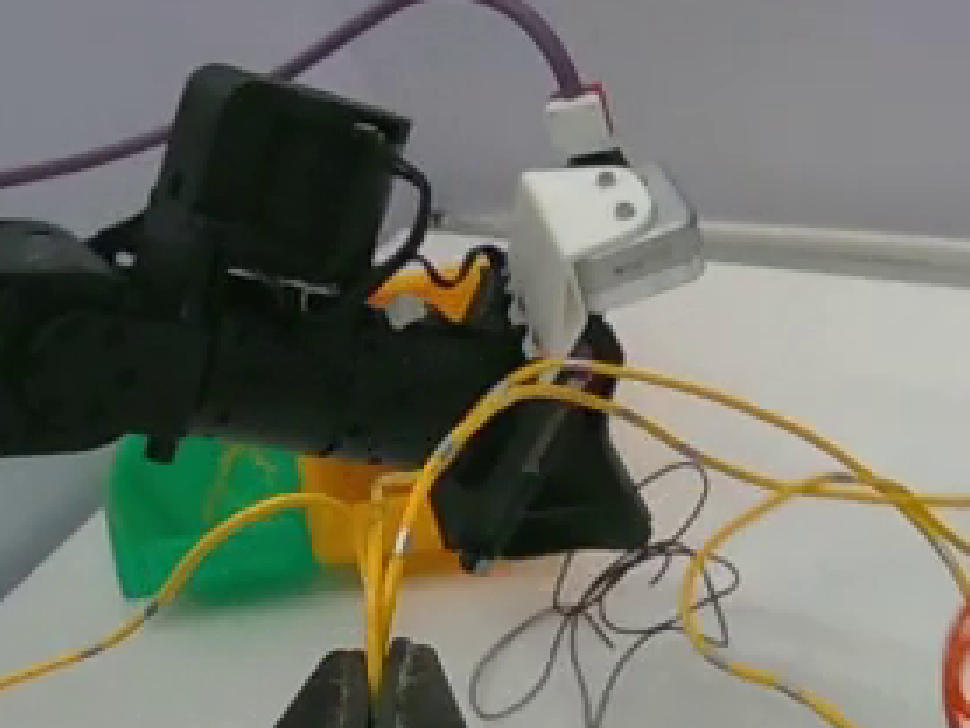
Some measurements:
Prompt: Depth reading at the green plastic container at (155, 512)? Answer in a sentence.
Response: From where the picture was taken, the green plastic container at (155, 512) is about 76.7 cm away.

